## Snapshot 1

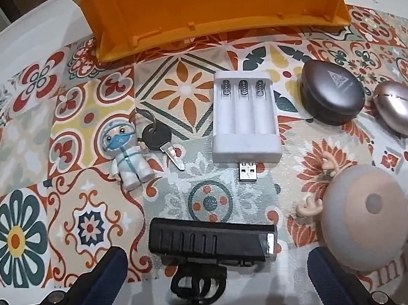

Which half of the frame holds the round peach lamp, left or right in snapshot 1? right
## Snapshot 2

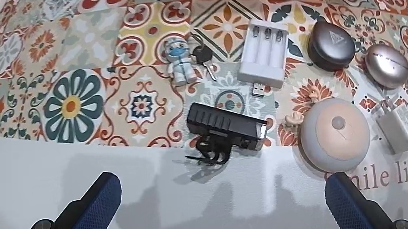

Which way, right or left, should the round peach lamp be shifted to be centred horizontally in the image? left
